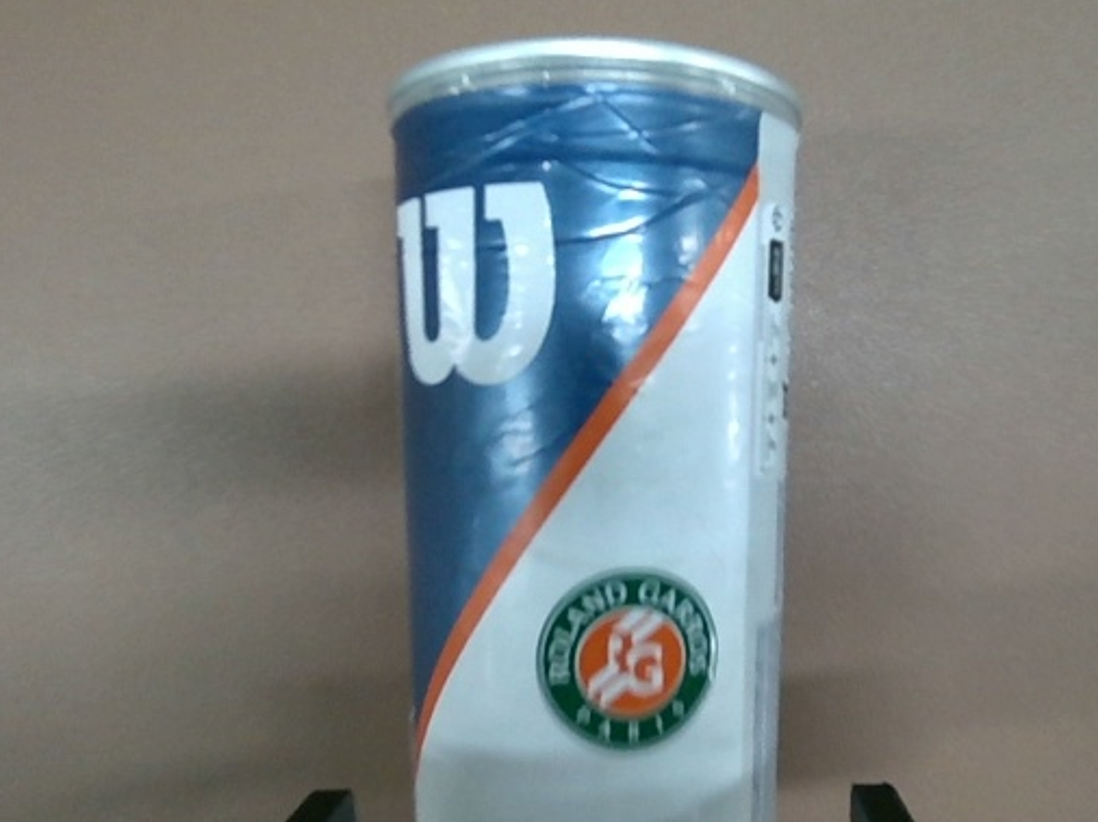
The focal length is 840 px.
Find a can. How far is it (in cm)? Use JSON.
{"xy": [595, 204], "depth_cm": 11.9}
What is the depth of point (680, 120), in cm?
11.9
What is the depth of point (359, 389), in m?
0.198
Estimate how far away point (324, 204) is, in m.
0.192
